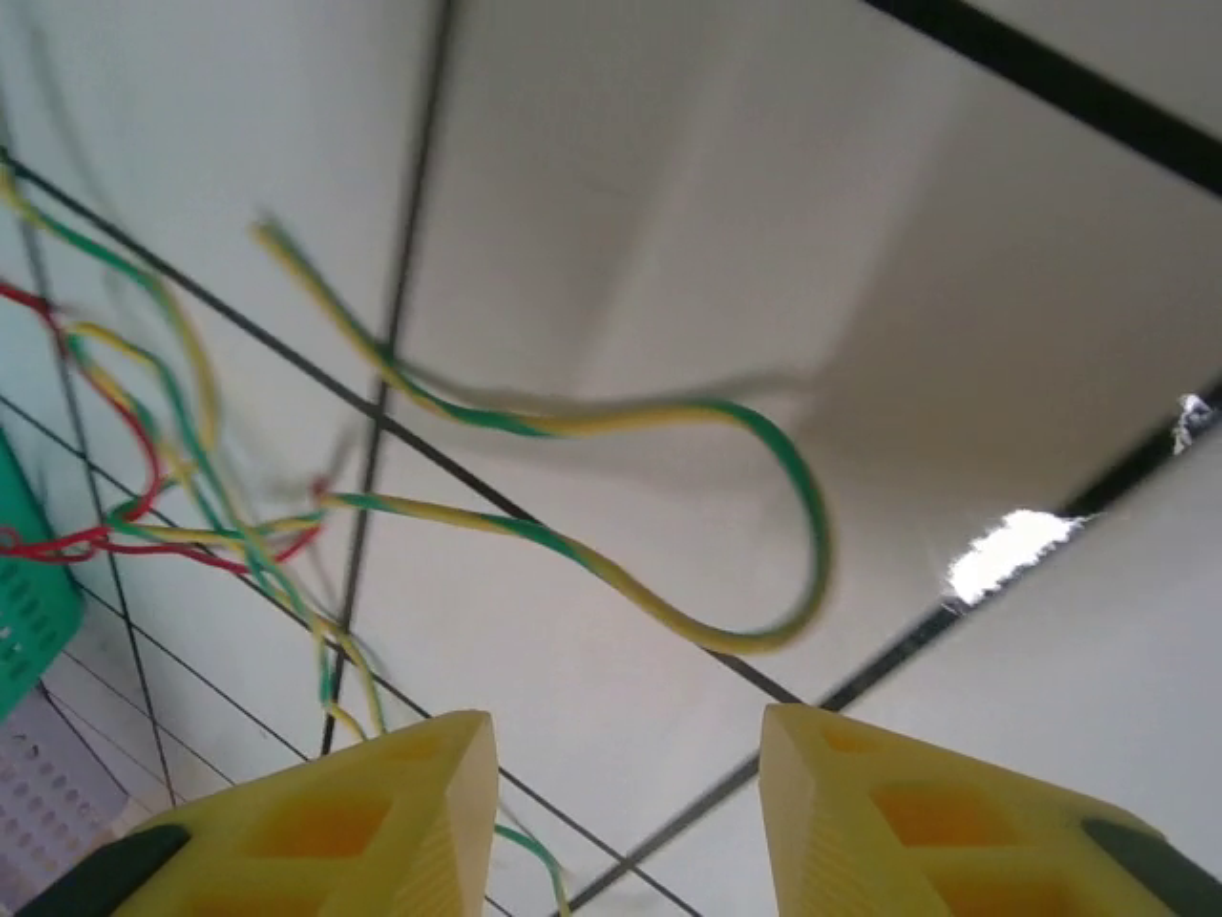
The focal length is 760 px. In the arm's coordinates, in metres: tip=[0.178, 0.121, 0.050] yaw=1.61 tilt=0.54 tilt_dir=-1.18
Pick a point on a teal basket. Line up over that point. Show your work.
Teal basket: pixel (41, 600)
Where the gripper would land: (747, 547)
Error right in the picture ~ -0.261 m
Error up in the picture ~ -0.121 m
Picture right, in the arm's axes = (cos(yaw), sin(yaw)) = (cos(1.61), sin(1.61)) = (-0.039, 0.999)
Picture up, in the arm's axes = (-sin(yaw), cos(yaw)) = (-0.999, -0.039)
Move = error right * picture right + error up * picture up = -0.261 * (-0.039, 0.999) + (-0.121) * (-0.999, -0.039) = (0.131, -0.256) m
New position = tip + move = (0.178, 0.121) + (0.131, -0.256) = (0.309, -0.135) m
Distance to move = sqrt(0.131**2 + (-0.256)**2) = 0.288 m
Lined up to begin with (within 0.02 m)? 0.288 >= 0.02, so no
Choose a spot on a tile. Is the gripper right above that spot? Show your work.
Tile: pixel (1079, 682)
Where the gripper would land: (747, 547)
Error right in the picture ~ 0.050 m
Error up in the picture ~ -0.006 m
Picture right, in the arm's axes = (cos(yaw), sin(yaw)) = (cos(1.61), sin(1.61)) = (-0.039, 0.999)
Picture up, in the arm's axes = (-sin(yaw), cos(yaw)) = (-0.999, -0.039)
Move = error right * picture right + error up * picture up = 0.050 * (-0.039, 0.999) + (-0.006) * (-0.999, -0.039) = (0.004, 0.050) m
New position = tip + move = (0.178, 0.121) + (0.004, 0.050) = (0.182, 0.171) m
Distance to move = sqrt(0.004**2 + 0.050**2) = 0.050 m
Lined up (within 0.02 m)? 0.050 >= 0.02, so no
